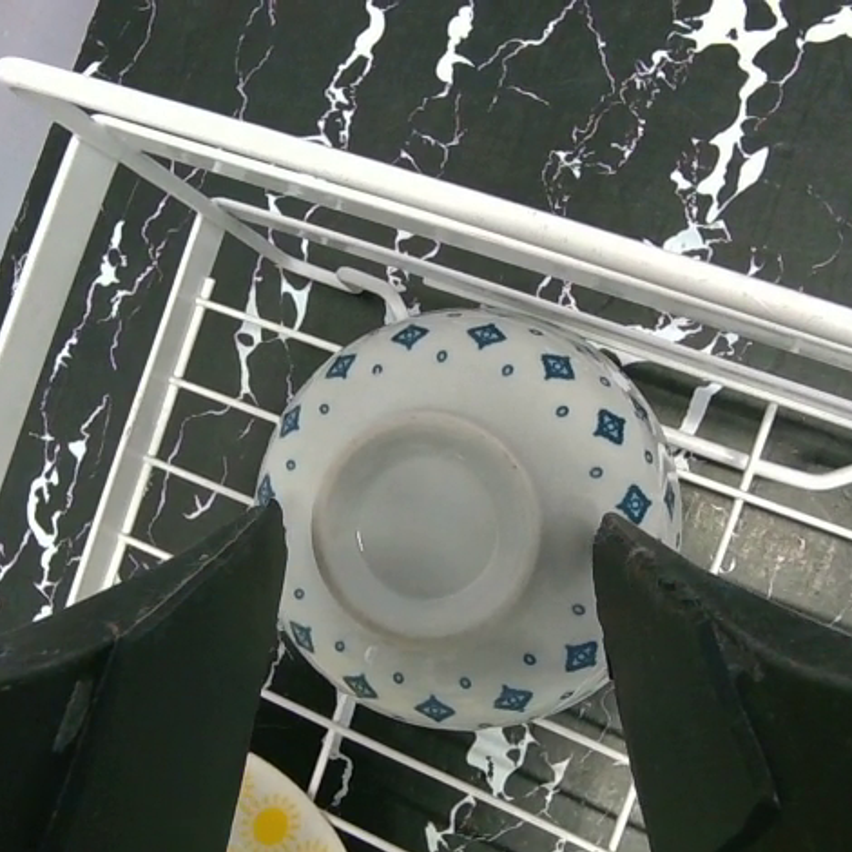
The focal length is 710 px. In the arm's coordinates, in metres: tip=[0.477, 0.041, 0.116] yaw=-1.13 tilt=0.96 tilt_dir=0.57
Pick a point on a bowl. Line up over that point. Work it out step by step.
Bowl: at (450, 461)
Going straight down, the gripper lands at: (434, 529)
Offset right in the image ≈ 0.004 m
Offset up in the image ≈ 0.014 m
Image right, in the arm's axes = (cos(yaw), sin(yaw)) = (cos(-1.13), sin(-1.13)) = (0.427, -0.904)
Image up, in the arm's axes = (-sin(yaw), cos(yaw)) = (0.904, 0.427)
Move = offset right · image right + offset up · image up = 0.004 · (0.427, -0.904) + 0.014 · (0.904, 0.427) = (0.014, 0.002) m
Goal = tip + move = (0.477, 0.041) + (0.014, 0.002) = (0.491, 0.043) m
Length of the move = √(0.014² + 0.002²) = 0.014 m
Lined up already (within 0.02 m)? 0.014 < 0.02, so yes
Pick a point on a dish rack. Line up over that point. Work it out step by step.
Dish rack: at (301, 164)
Going straight down, the gripper lands at: (434, 529)
Offset right in the image ≈ -0.013 m
Offset up in the image ≈ 0.061 m
Image right, in the arm's axes = (cos(yaw), sin(yaw)) = (cos(-1.13), sin(-1.13)) = (0.427, -0.904)
Image up, in the arm's axes = (-sin(yaw), cos(yaw)) = (0.904, 0.427)
Move = offset right · image right + offset up · image up = -0.013 · (0.427, -0.904) + 0.061 · (0.904, 0.427) = (0.050, 0.038) m
Goal = tip + move = (0.477, 0.041) + (0.050, 0.038) = (0.527, 0.079) m
Length of the move = √(0.050² + 0.038²) = 0.063 m
Lined up already (within 0.02 m)? 0.063 ≥ 0.02, so no
